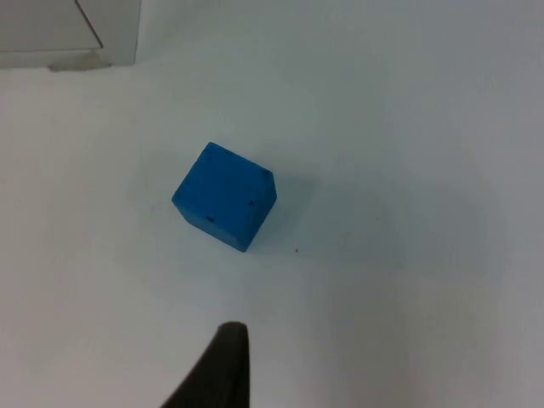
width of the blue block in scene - 0.064 m
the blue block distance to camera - 0.330 m
